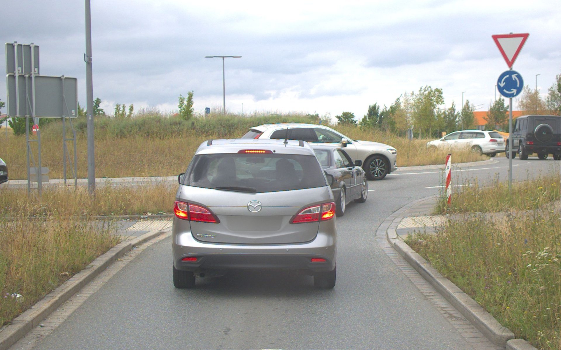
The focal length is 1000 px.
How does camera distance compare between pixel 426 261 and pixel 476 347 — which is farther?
pixel 426 261

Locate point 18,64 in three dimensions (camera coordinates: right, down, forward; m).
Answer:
(-5.45, -2.23, 20.98)

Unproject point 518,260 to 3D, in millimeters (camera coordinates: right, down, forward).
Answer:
(2228, 827, 9315)

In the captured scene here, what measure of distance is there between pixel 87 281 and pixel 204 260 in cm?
168

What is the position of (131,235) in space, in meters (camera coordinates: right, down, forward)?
(-2.33, 1.01, 15.83)

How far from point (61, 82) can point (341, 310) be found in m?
13.7

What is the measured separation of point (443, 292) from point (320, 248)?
1.59m

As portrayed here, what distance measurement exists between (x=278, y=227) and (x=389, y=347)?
93.3 inches

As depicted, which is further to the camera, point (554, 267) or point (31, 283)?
point (31, 283)

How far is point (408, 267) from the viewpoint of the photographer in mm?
12654

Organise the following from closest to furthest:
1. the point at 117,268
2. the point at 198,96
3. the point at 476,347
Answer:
the point at 476,347 < the point at 117,268 < the point at 198,96

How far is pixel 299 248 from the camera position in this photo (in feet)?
32.6

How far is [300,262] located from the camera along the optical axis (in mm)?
9808

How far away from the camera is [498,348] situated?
26.0 ft

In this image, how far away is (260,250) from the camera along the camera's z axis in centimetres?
989

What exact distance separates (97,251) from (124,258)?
752 mm

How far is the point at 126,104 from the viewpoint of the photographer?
146ft

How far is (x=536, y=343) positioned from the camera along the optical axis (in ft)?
24.7

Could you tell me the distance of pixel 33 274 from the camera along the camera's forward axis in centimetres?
936

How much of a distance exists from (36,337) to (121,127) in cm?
3145

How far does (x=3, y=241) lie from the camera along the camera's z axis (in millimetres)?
12009

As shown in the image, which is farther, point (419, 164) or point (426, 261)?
point (419, 164)

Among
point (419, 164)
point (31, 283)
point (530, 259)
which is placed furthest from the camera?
point (419, 164)
